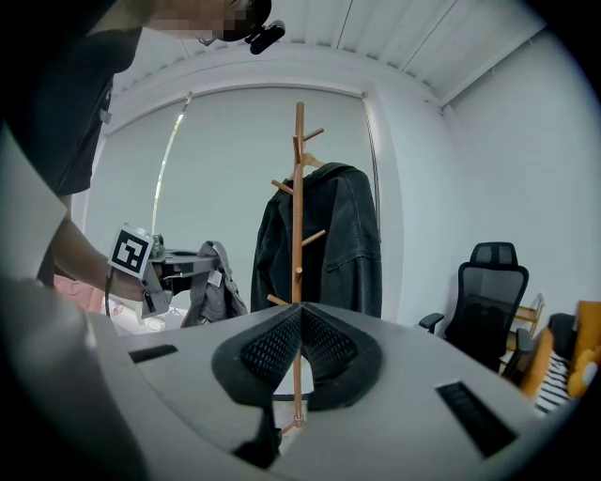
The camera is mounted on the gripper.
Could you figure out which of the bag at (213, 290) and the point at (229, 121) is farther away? point at (229, 121)
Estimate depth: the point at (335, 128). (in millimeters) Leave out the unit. 1002
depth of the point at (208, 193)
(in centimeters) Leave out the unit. 88.1
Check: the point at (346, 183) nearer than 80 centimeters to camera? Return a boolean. true
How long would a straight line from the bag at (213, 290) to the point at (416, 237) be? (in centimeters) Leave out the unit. 108.5
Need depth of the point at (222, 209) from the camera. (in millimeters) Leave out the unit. 890
